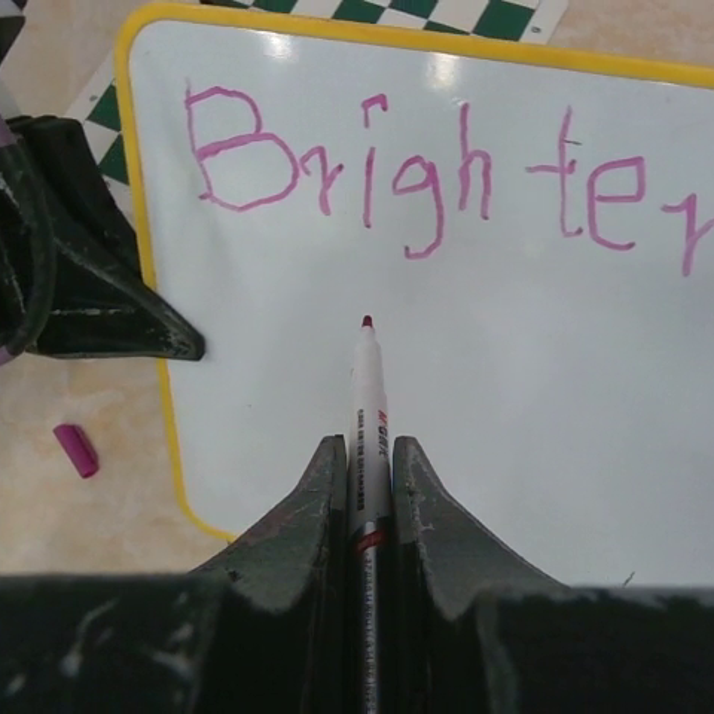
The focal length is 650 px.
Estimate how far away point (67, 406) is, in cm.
44.8
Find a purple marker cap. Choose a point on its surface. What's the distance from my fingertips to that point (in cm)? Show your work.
Where the fingertips would meet: at (377, 450), depth ≈ 14.9 cm
Purple marker cap: at (72, 439), depth ≈ 43.0 cm
Forward = object depth − fingertip depth = 43.0 − 14.9 = 28.1 cm
Right of the fingertips ≈ -21.3 cm
Down from the fingertips ≈ 3.2 cm
Straight-line distance = √(forward² + right² + down²) = √(28.1² + (-21.3)² + 3.2²) = 35.4 cm
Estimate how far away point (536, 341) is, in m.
0.25
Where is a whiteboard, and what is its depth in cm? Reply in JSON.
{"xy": [702, 338], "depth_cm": 23.4}
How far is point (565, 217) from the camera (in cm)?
22.9
